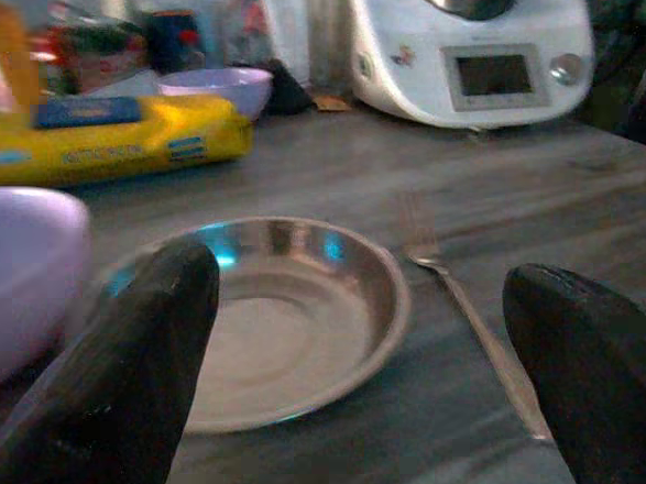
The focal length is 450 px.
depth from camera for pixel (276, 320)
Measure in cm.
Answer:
23.7 centimeters
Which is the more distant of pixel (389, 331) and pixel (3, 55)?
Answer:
pixel (3, 55)
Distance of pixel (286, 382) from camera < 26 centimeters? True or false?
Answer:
true
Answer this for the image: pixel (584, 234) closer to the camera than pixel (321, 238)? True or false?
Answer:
false
